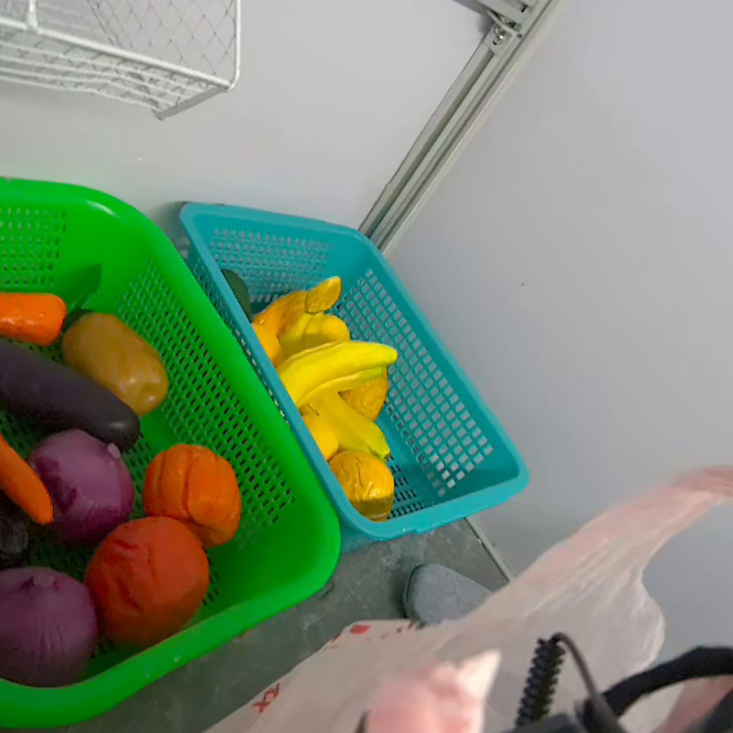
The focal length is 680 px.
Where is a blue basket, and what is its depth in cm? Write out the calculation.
Location: (456, 465)
Endpoints: (268, 213), (448, 522)
Size in the image = sqrt((448 - 268)^2 + (522 - 213)^2) = 358 px
Real size ≈ 35.5 cm
Distance from the camera = focal length * real size / size in the image = 680 * 35.5 / 358 = 67.4 cm
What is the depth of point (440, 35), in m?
0.703
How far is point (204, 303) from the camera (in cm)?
56.5
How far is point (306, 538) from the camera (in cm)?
49.0
